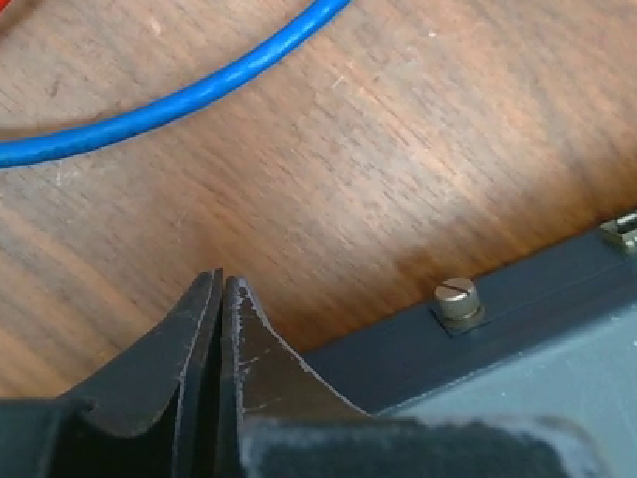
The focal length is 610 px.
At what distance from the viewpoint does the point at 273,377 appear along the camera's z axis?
0.09m

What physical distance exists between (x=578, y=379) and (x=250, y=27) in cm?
10.9

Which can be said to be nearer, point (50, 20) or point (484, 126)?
point (50, 20)

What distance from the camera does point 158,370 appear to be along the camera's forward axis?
0.09 meters

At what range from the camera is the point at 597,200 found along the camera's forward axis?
172 mm

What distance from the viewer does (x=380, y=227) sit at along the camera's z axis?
0.17 m

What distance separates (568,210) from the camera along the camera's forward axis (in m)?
0.17

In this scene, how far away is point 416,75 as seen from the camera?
15.5 cm

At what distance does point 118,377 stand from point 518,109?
0.12 meters

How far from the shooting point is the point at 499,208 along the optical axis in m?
0.17

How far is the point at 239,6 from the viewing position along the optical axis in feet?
0.47

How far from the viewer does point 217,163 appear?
0.505ft

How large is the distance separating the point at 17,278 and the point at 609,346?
14.3 centimetres

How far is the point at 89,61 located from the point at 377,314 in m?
0.10

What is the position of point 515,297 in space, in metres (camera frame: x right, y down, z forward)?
(0.047, 0.014, 0.152)

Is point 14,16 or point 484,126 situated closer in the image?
point 14,16

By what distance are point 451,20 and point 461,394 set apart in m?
0.09

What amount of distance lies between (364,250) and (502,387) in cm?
5.0

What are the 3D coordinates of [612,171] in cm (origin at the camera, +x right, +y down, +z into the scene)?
(7.9, -1.8, 17.0)

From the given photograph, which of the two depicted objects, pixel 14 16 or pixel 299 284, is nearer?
pixel 14 16

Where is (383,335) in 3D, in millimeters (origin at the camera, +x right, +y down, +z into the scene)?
(16, 24, 159)
